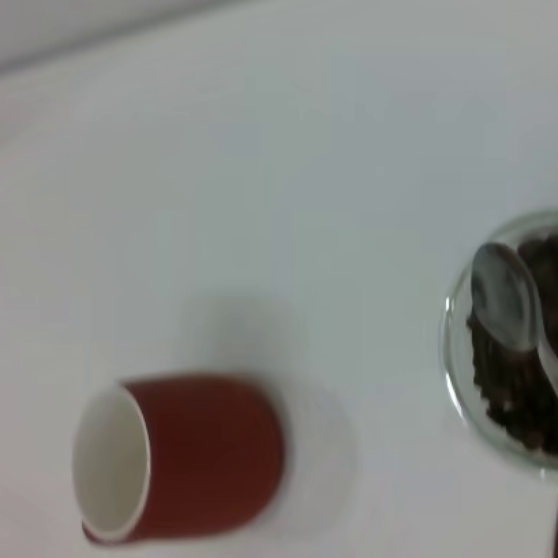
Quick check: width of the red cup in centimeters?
11.1cm
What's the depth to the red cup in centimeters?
40.2cm
